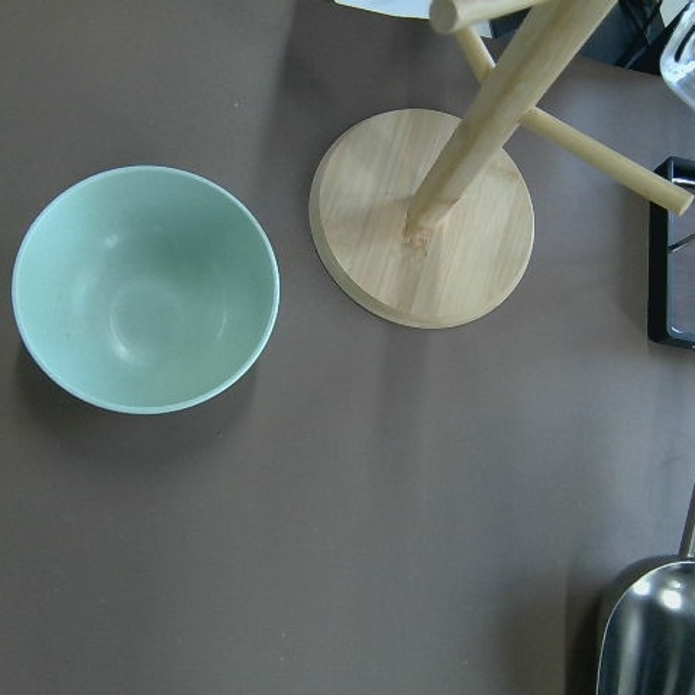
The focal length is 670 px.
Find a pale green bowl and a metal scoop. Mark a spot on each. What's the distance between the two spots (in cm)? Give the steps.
Pale green bowl: at (145, 283), depth ≈ 39.1 cm
Metal scoop: at (685, 629), depth ≈ 38.0 cm
Gap in the image plane ≈ 36.8 cm
Depth gap = 39.1 - 38.0 = 1.1 cm
Total distance = sqrt(gap in the image plane^2 + depth gap^2) = sqrt(36.8^2 + 1.1^2) = 36.8 cm
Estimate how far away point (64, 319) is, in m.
0.36
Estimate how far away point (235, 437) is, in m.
0.39
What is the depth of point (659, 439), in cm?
43.1
